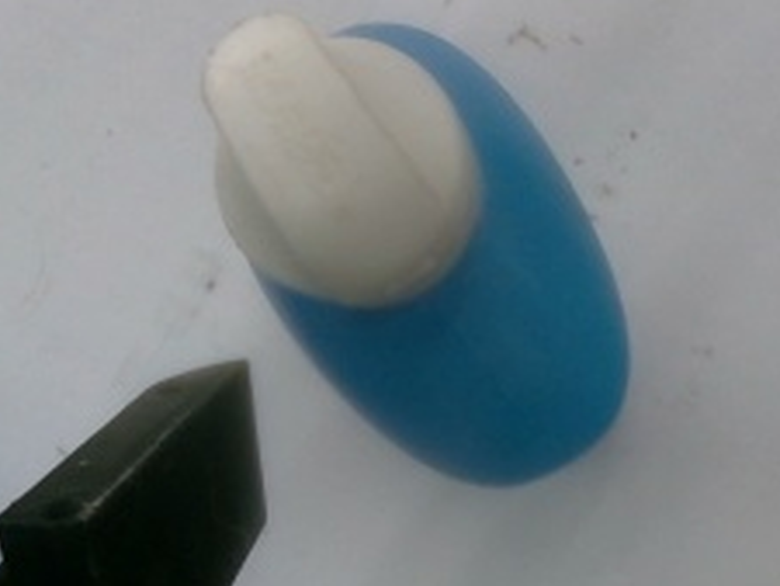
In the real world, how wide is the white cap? Maybe 3.1 centimeters.
